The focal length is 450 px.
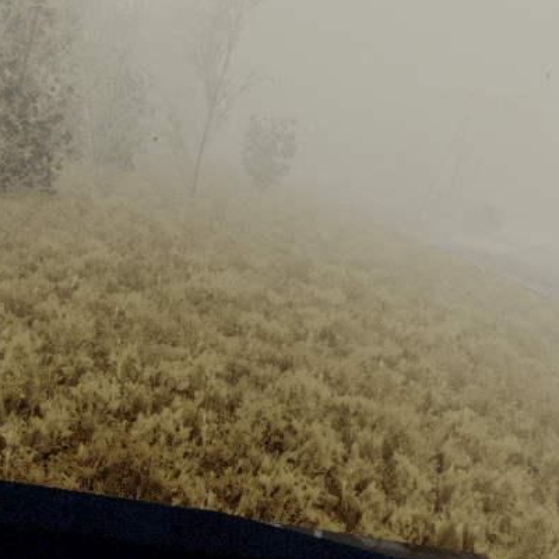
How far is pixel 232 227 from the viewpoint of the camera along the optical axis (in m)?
15.4

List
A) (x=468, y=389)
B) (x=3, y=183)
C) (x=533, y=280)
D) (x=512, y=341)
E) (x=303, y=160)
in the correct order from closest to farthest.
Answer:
(x=468, y=389) → (x=512, y=341) → (x=3, y=183) → (x=533, y=280) → (x=303, y=160)

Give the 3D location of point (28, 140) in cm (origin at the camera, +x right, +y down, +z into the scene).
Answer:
(-683, -379, 1162)

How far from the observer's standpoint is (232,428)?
4961 mm

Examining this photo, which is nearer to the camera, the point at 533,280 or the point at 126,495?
the point at 126,495

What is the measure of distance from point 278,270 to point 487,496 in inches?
258

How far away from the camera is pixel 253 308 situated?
340 inches

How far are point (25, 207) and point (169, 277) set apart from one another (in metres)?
4.39

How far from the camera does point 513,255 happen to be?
29.6 meters

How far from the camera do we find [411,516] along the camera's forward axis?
4.77m

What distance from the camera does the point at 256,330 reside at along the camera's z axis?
773 centimetres

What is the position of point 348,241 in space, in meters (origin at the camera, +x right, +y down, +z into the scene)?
(2.88, -1.66, 19.13)

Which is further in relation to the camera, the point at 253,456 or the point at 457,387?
the point at 457,387

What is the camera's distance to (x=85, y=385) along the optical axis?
16.3 ft

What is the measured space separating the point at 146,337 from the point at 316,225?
594 inches

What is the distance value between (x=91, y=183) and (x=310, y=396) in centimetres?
1353

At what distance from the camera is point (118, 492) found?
395 cm

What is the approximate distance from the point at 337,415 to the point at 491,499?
1.93m

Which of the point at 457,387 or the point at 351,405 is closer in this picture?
the point at 351,405

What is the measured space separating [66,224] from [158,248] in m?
2.36

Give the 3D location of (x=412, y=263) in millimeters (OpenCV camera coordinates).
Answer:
(4836, -616, 16714)

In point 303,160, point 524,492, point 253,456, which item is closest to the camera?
point 253,456
